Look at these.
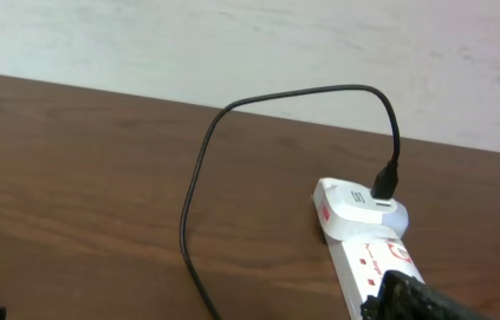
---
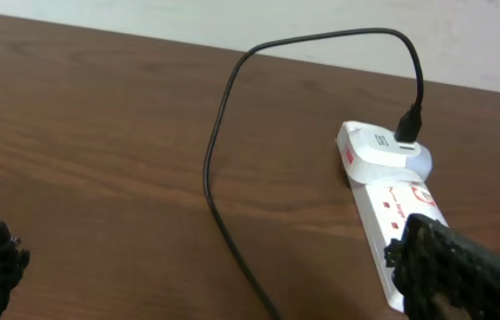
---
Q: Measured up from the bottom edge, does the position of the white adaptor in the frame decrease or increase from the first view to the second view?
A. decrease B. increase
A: B. increase
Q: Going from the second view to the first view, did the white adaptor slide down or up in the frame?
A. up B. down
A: B. down
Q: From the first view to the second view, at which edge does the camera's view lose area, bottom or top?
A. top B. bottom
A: A. top
